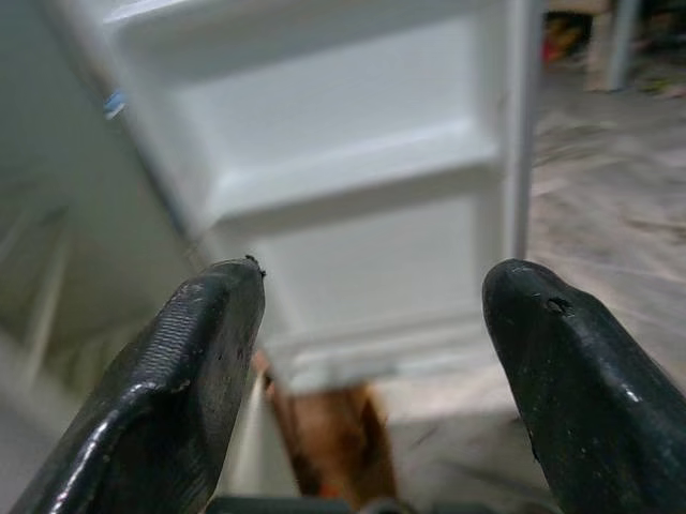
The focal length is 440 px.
depth of point (669, 289)
(A) 1029 mm
(B) 302 mm
(C) 557 mm
Answer: A
distance camera point (496, 336)
(A) 183 mm
(B) 95 mm
(C) 26 mm
(D) 49 mm
Answer: B
Can you tell me whether point (509, 290) or point (184, 342) is closer to the camera?
(A) point (184, 342)
(B) point (509, 290)
Answer: A
Checking: how far is point (429, 421) from my camera right now?
(A) 9586 mm
(B) 4378 mm
(C) 2000 mm
(D) 913 mm
Answer: D
